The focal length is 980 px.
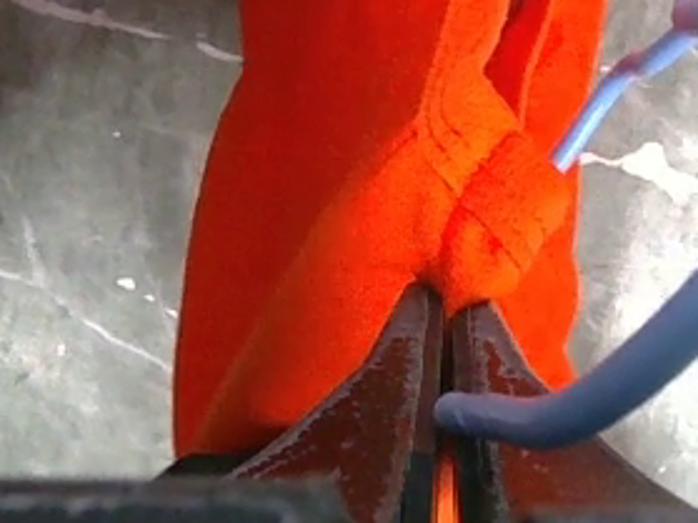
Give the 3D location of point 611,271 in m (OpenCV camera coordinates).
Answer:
(0.111, 0.004, 0.406)

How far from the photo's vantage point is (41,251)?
413mm

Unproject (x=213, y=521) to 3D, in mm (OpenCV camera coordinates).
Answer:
(-5, 9, 35)

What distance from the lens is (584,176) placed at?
397 mm

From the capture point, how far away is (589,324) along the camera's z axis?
1.351 feet

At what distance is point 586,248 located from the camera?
1.326ft

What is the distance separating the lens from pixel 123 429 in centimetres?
43.0

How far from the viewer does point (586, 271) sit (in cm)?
40.6

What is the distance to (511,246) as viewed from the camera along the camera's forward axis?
140 millimetres

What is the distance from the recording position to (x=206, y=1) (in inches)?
15.17

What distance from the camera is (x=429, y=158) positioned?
0.144 metres
